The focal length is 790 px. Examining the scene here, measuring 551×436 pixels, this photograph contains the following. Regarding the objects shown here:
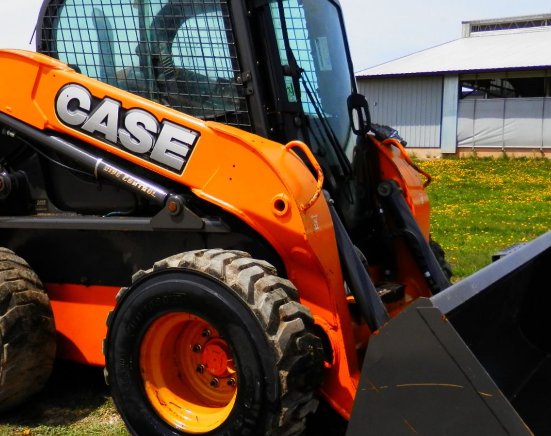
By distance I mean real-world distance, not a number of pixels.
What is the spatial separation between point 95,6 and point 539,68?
22783mm

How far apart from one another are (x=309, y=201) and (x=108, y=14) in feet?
5.63

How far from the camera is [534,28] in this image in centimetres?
3152

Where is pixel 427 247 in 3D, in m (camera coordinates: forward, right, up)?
(4.68, 0.90, -0.18)

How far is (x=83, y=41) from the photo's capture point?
448 centimetres

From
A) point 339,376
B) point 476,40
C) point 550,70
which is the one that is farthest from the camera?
point 476,40

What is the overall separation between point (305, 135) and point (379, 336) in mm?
1500

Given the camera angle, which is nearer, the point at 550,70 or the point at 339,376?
the point at 339,376

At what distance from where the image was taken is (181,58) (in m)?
4.11

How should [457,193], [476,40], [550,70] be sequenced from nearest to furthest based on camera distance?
[457,193], [550,70], [476,40]

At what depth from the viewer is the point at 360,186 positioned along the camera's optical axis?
15.3 ft

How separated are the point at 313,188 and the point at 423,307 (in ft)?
3.14

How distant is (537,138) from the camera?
25.3m

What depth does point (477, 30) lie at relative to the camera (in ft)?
108

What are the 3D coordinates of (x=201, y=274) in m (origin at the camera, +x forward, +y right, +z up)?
(3.45, -0.32, -0.25)

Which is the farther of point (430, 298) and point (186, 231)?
point (186, 231)

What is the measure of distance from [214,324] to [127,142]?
1120mm

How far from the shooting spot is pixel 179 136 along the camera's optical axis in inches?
151

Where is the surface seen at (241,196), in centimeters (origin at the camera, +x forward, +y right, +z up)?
(363, -16, 10)

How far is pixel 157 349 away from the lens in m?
3.74

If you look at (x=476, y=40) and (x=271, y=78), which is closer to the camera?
(x=271, y=78)

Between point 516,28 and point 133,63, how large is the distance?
3034 cm

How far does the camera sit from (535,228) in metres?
11.8
